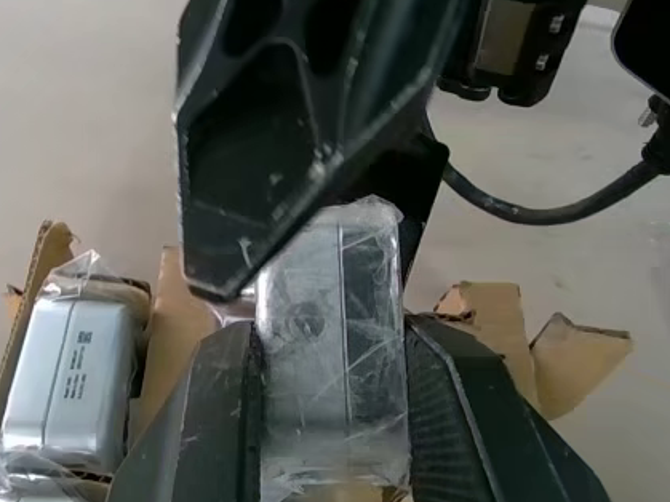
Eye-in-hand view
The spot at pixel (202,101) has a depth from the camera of 0.060 meters.
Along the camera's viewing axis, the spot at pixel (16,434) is 0.128 meters out.
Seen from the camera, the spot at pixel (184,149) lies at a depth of 0.060 meters.
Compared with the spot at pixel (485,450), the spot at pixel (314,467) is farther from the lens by 0.023 meters.
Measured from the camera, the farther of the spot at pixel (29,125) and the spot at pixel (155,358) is the spot at pixel (29,125).
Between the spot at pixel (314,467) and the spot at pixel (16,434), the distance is 0.077 meters.
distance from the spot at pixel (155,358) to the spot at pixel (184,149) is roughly 0.109 meters
